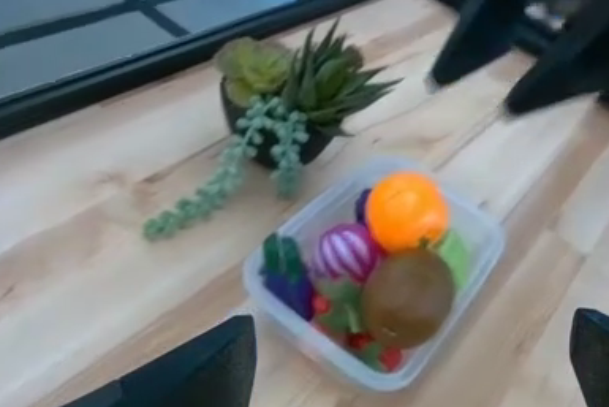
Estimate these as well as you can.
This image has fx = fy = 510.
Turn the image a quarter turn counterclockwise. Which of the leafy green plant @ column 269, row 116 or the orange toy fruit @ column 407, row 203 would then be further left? the leafy green plant
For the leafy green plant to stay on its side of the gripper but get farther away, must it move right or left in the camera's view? left
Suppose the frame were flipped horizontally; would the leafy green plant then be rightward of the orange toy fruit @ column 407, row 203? yes
